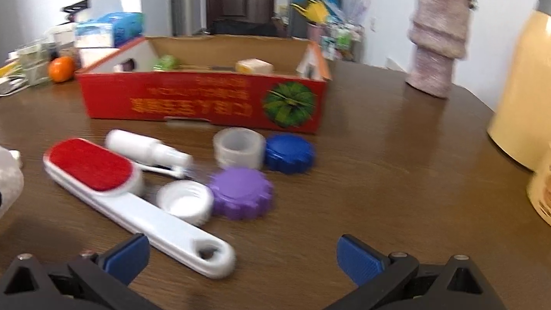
Query: Which would be the incorrect pick if the instruction was 'take the one on the right in this view', the white cap at column 185, row 201 or the blue lid at column 290, row 152?
A. the blue lid
B. the white cap
Result: B.
Query: Suppose the white spray bottle at column 145, row 146 and the vase at column 437, row 44 were aligned directly in front of the lens, one behind the other. Which would be hidden, the white spray bottle at column 145, row 146 or the vase at column 437, row 44?
A. the vase
B. the white spray bottle
Result: A.
Query: Which way in the image would the purple lid at column 242, row 193 need to slide to cover the vase at column 437, row 44, right or left?
A. left
B. right
Result: B.
Query: If you number the objects in this photo along a horizontal line so that the white spray bottle at column 145, row 146 gets a smaller number than the vase at column 437, row 44, do you start counting from the right or left?
A. right
B. left
Result: B.
Query: With only leftward moves allowed in the camera's view, which of the white spray bottle at column 145, row 146 or the purple lid at column 242, row 193 should be moved to close the gap between them?
A. the white spray bottle
B. the purple lid
Result: B.
Query: Which border of the image, left or right, is nearer to the white cap at column 185, row 201?
A. right
B. left
Result: B.
